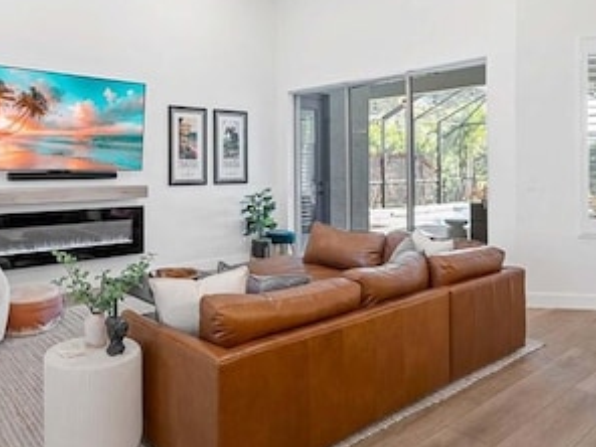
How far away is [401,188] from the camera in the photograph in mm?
6163

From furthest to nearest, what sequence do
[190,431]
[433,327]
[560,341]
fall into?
[560,341] > [433,327] > [190,431]

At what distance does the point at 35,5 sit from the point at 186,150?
92.1 inches

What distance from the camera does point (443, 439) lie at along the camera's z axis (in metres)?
2.74

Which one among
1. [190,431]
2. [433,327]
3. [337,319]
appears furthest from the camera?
[433,327]

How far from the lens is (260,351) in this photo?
2097 mm

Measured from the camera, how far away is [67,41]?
15.6 feet

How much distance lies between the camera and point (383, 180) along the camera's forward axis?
6391 millimetres

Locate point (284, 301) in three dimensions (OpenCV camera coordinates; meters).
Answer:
(-0.09, 0.34, 2.32)

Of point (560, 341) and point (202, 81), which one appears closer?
point (560, 341)

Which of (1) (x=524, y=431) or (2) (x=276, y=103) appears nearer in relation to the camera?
(1) (x=524, y=431)

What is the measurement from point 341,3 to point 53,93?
370 centimetres

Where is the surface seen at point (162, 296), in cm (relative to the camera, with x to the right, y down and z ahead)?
(-65, 33, 228)

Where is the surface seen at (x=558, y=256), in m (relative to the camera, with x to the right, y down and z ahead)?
(2.32, 0.26, 5.24)

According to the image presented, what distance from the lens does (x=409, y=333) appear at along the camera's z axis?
2924 mm

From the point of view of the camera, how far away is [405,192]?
6.11 meters

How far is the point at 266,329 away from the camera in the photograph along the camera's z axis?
7.28ft

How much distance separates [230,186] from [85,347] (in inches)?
181

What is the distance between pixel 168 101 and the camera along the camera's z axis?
5.77 m

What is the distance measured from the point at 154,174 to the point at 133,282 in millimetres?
3721

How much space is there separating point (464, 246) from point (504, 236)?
1.58m

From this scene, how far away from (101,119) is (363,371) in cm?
386

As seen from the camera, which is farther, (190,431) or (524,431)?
(524,431)
